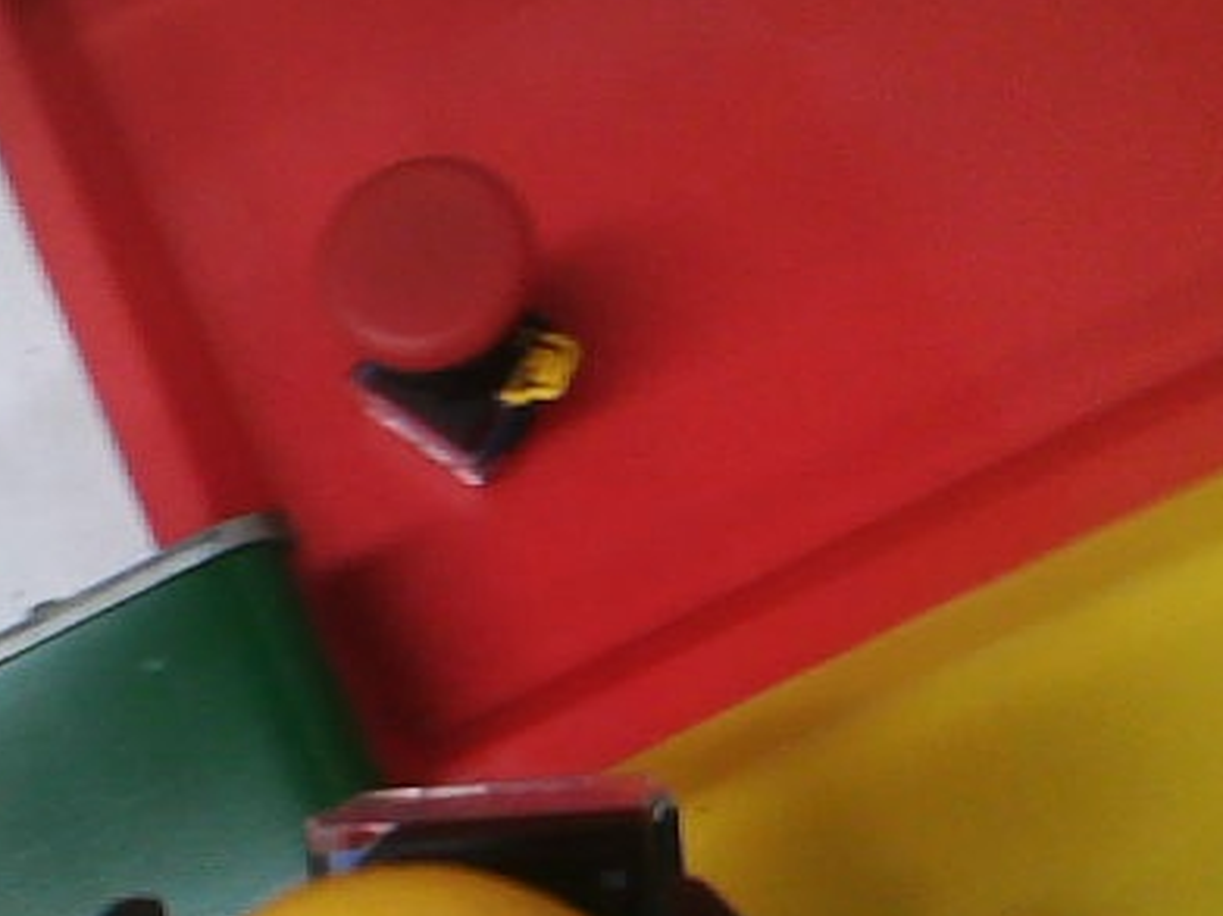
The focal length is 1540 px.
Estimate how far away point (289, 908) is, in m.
0.092
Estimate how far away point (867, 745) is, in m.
0.311
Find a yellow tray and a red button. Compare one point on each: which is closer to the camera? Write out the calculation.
Yellow tray: pixel (1071, 830), depth ~ 30.3 cm
Red button: pixel (423, 251), depth ~ 26.4 cm
Compare the depths: 26.4 < 30.3
Closer to the camera: red button
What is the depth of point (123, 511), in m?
0.346
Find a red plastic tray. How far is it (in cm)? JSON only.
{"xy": [968, 204], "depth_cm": 32.9}
